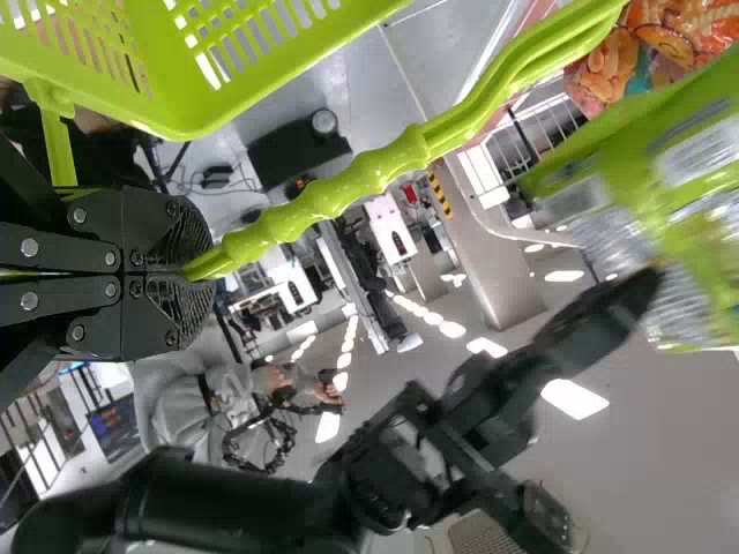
Checking the green basket at (219, 113) against point (142, 374), the one with less depth is the green basket at (219, 113).
The segment joining the green basket at (219, 113) and point (295, 47) has a length of 3 inches.
A straight line from point (194, 529) to point (61, 219) would be 13 inches long.
Ranking point (143, 23) and point (211, 402) by depth, the farther comes out as point (211, 402).
Between point (295, 47) and point (61, 219), the greater distance from the camera belongs to point (295, 47).
In camera coordinates, point (216, 501) has a depth of 15 inches.
Point (194, 529) lies at roughly 15 inches from the camera.
